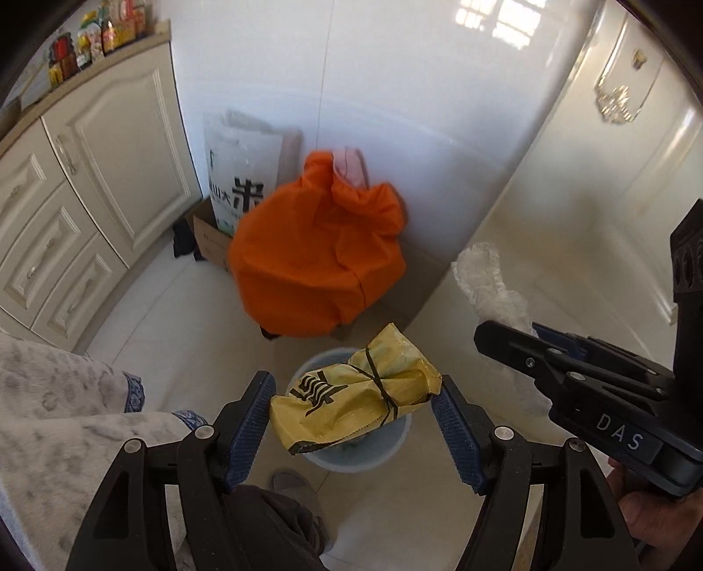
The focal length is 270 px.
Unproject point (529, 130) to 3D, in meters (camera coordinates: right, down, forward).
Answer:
(0.258, -0.261, 0.280)

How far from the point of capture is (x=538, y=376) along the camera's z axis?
104mm

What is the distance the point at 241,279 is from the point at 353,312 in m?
0.214

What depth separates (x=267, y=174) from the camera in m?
0.510

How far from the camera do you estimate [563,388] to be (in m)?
0.086

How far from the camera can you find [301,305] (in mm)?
498

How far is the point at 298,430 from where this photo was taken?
92 millimetres

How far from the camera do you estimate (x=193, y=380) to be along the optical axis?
704 mm

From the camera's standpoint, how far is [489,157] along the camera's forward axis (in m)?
0.357

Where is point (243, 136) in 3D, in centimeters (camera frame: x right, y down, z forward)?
(-22.1, -34.2, 43.9)

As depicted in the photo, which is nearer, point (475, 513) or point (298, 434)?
point (298, 434)

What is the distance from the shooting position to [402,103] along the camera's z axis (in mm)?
355

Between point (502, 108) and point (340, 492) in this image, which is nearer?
point (502, 108)

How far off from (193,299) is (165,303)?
11.3 centimetres

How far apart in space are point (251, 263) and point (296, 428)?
1.341ft

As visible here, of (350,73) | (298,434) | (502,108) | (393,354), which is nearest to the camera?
(298,434)

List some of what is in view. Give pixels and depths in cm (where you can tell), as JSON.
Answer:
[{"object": "orange bag", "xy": [317, 264], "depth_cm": 51.1}, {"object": "white printed paper bag", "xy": [237, 176], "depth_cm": 52.0}, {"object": "crumpled yellow snack wrapper", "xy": [347, 404], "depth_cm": 10.0}, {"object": "door", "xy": [615, 176]}, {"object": "pale blue trash bin", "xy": [374, 461]}, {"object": "patterned cloth", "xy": [66, 417]}]

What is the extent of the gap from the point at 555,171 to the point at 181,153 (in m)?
1.001
